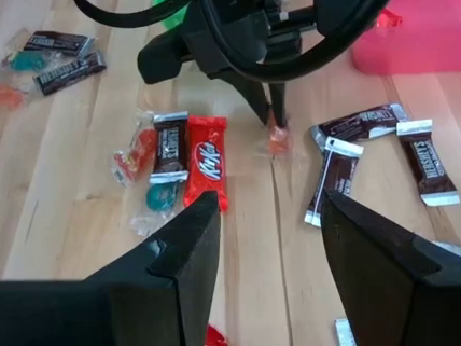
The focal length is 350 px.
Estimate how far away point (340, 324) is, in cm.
24.2
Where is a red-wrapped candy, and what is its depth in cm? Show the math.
Location: (206, 126)
Opposite edges: (190, 162), (224, 164)
Apparent size = √((224 - 190)² + (164 - 162)²) = 34 px
True size ≈ 3.0 cm
Depth = focal length × true size / apparent size = 350 × 3.0 / 34 = 30.9 cm
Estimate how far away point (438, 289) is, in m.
0.055
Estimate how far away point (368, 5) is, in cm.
13.4
